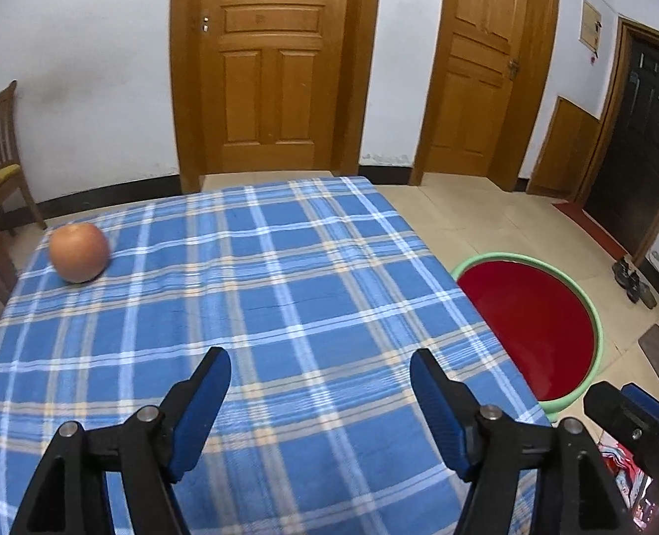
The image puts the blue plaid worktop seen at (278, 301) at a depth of 27.7 centimeters.
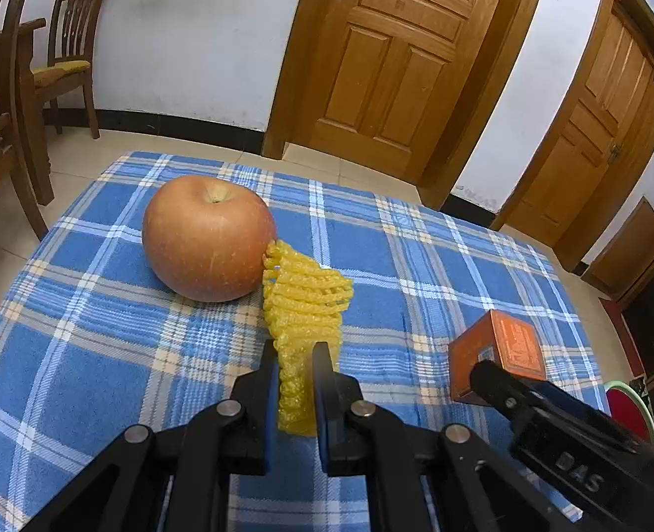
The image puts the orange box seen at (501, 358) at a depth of 14.3 centimeters.
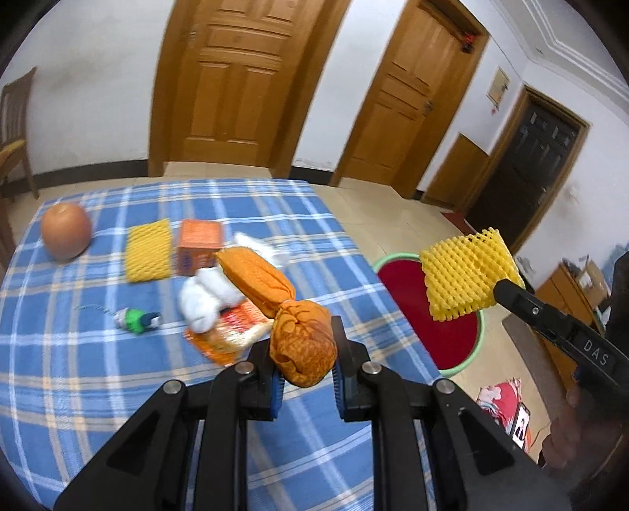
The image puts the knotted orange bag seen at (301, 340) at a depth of 7.6 centimeters.
